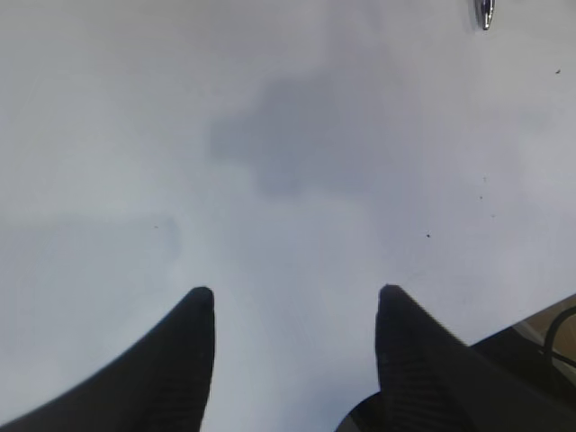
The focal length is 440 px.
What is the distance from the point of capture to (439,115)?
0.266 meters

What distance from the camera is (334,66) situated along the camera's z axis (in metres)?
0.260

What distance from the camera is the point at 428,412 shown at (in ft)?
0.269

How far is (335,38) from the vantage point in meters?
0.261

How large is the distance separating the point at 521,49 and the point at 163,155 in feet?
0.738

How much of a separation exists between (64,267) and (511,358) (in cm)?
26.1

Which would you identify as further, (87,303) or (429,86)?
(429,86)

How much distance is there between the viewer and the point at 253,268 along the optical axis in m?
0.249

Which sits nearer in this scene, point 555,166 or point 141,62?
point 141,62

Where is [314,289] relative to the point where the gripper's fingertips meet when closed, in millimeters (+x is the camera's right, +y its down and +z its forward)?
(13, 19, 133)

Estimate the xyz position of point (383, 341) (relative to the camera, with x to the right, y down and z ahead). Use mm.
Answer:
(24, 35, 111)

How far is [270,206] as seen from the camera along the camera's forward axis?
0.827 feet

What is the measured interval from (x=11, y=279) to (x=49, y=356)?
0.045 meters

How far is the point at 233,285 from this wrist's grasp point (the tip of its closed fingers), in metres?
0.132

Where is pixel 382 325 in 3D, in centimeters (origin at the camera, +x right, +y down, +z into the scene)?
(2.4, 3.1, 11.2)

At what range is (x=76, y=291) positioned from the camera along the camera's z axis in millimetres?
238

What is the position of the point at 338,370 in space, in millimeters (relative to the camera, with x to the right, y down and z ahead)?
(29, 96, 253)

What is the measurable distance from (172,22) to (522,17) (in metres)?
0.211

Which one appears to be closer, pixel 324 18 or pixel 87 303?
pixel 87 303

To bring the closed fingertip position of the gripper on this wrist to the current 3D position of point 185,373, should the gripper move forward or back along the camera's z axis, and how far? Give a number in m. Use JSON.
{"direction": "back", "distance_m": 0.029}

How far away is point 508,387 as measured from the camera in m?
0.073

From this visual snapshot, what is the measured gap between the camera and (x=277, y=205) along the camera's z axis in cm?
25.3

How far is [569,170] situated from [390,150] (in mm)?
114

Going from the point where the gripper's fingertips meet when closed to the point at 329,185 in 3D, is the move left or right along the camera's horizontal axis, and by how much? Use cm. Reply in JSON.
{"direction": "right", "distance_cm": 2.2}

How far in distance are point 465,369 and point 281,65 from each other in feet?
0.692
